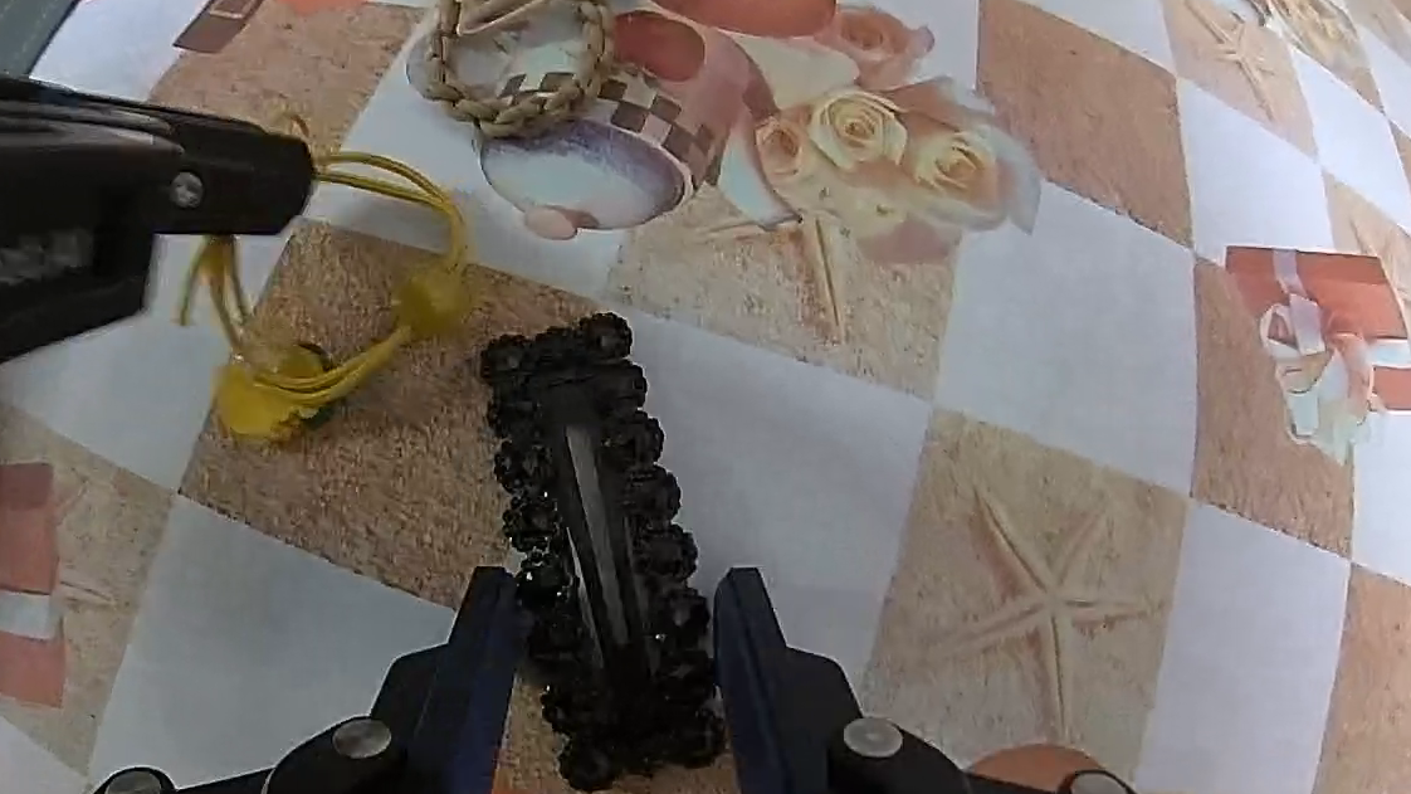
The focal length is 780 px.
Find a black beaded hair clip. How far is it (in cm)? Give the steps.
Location: (596, 524)
Opposite edges: (554, 326), (643, 773)
Size in pixels = √((643 - 554)² + (773 - 326)²) = 456 px
Actual size ≈ 7.9 cm
Distance = focal length · actual size / size in pixels = 780 · 7.9 / 456 = 13.5 cm
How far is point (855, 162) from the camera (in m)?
0.155
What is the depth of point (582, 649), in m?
0.117
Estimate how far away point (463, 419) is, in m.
0.138
